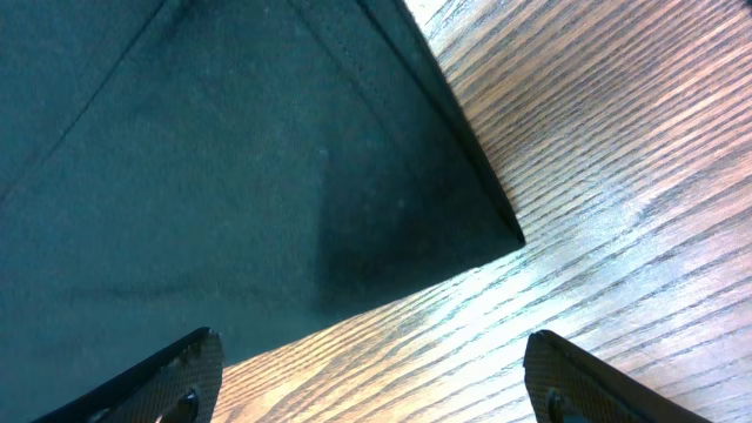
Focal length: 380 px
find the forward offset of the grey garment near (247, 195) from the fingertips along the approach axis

Along where the gripper points, the separation between its tips and the grey garment near (247, 195) is 3 in.

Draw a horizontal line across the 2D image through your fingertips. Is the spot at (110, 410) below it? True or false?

True.

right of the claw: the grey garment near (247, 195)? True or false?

False.

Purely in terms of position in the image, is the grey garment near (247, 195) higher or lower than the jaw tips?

In the image, the grey garment near (247, 195) appears higher than the jaw tips.

